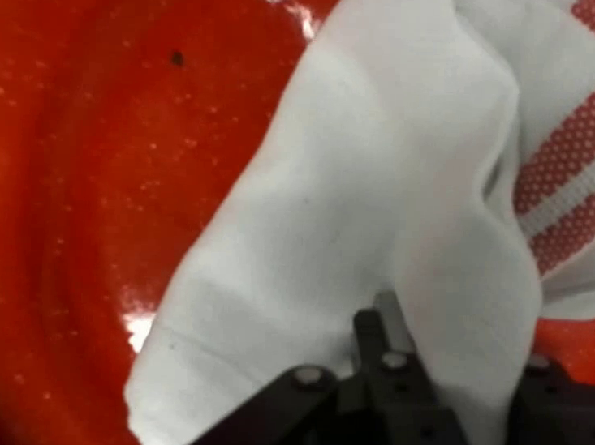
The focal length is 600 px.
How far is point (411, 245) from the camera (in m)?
0.144
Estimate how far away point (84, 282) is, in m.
0.164
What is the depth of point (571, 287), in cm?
15.9
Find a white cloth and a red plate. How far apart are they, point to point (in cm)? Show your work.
White cloth: at (357, 197), depth ≈ 15.1 cm
Red plate: at (80, 187), depth ≈ 15.7 cm
Gap in the image plane ≈ 7.3 cm
Depth gap = 15.7 − 15.1 = 0.6 cm
Distance = √(gap in the image plane² + depth gap²) = √(7.3² + 0.6²) = 7.3 cm
